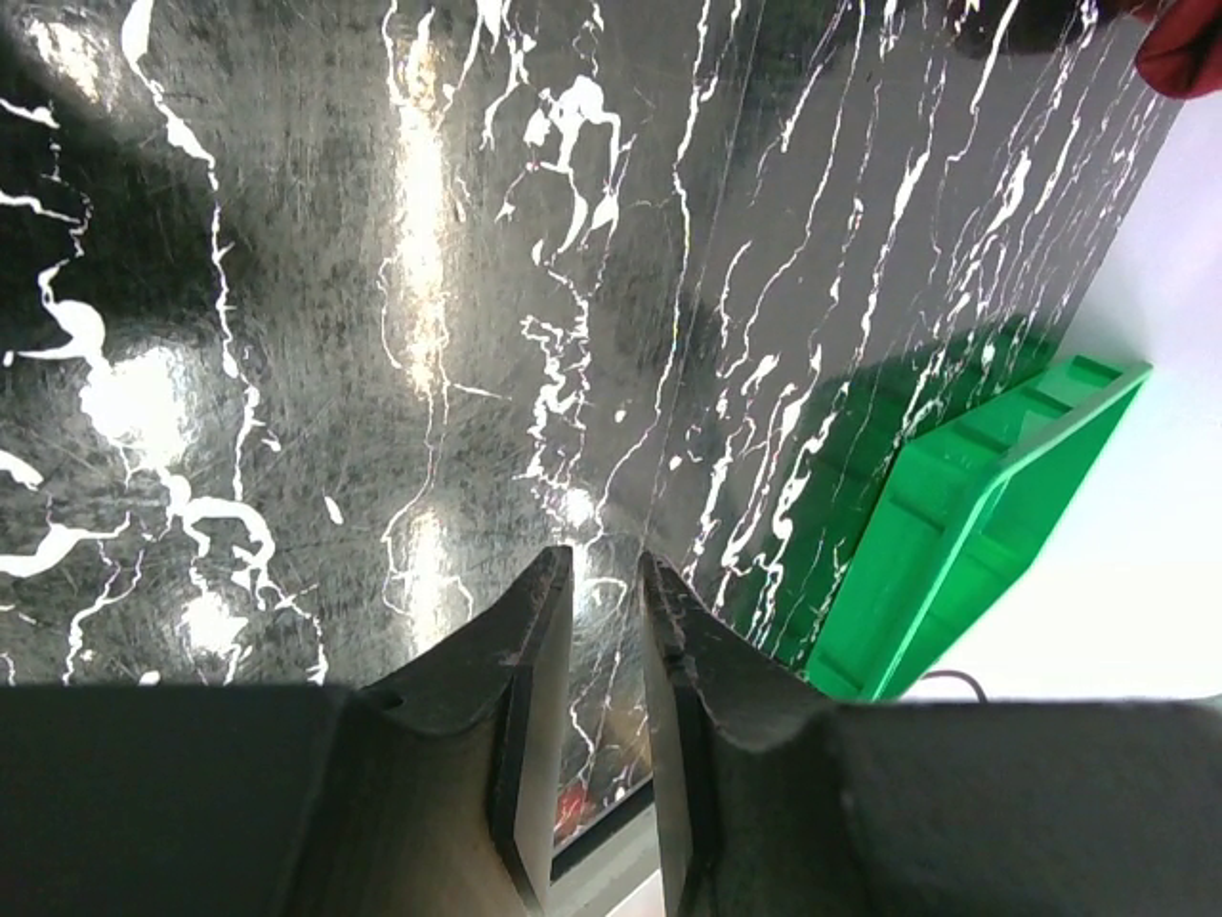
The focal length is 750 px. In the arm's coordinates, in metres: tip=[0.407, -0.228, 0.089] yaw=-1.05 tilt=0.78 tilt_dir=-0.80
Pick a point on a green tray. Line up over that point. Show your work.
Green tray: pixel (978, 491)
Spot straight below the gripper: (404, 403)
Error right in the picture: about 0.310 m
Error up in the picture: about -0.175 m
Picture right, in the arm's axes = (cos(yaw), sin(yaw)) = (cos(-1.05), sin(-1.05)) = (0.498, -0.867)
Picture up, in the arm's axes = (-sin(yaw), cos(yaw)) = (0.867, 0.498)
Move = error right * picture right + error up * picture up = 0.310 * (0.498, -0.867) + (-0.175) * (0.867, 0.498) = (0.003, -0.356) m
New position = tip + move = (0.407, -0.228) + (0.003, -0.356) = (0.410, -0.584) m
Distance to move = sqrt(0.003^2 + (-0.356)^2) = 0.356 m
Lined up before the move (within 0.02 m)? 0.356 >= 0.02, so no
